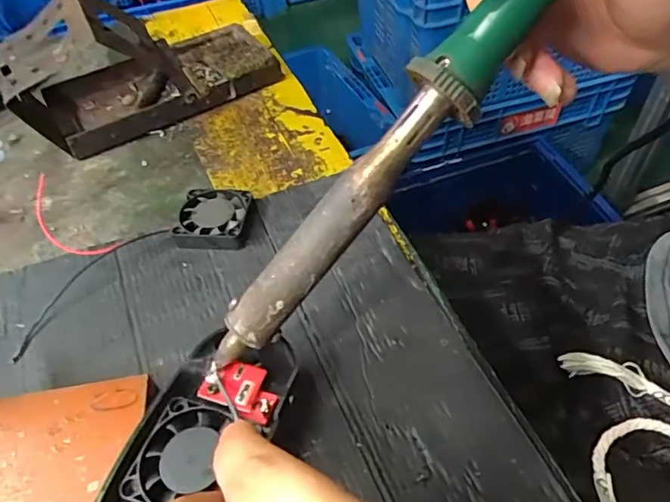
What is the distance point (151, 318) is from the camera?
0.927 ft

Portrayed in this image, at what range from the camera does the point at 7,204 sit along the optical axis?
35.4cm

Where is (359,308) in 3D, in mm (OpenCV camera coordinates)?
(13, 30, 278)

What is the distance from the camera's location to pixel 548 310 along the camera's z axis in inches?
15.69

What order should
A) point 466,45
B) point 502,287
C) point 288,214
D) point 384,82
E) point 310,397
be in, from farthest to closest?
point 384,82
point 502,287
point 288,214
point 310,397
point 466,45

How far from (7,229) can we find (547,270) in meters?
0.385

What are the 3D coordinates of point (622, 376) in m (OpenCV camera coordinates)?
(0.186, 0.081, 0.332)

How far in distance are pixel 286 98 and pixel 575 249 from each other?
0.885ft

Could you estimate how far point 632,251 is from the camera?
42.3cm

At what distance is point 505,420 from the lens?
232 millimetres

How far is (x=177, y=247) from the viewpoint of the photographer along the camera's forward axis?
313mm

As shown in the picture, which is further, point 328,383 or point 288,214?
point 288,214

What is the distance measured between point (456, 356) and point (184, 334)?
0.449ft

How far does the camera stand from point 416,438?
23.0 cm

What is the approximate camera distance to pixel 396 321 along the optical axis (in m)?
0.272

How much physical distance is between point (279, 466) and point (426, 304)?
15.7 centimetres

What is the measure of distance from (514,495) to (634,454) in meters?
0.168

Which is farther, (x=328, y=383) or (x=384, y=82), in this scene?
(x=384, y=82)

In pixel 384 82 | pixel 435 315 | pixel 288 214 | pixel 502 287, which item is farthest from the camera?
pixel 384 82

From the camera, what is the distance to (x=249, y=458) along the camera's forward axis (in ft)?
0.471

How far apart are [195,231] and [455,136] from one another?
0.884m

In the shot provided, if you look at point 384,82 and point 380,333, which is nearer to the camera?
point 380,333

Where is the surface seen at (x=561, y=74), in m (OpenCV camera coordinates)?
(0.092, -0.071, 0.211)
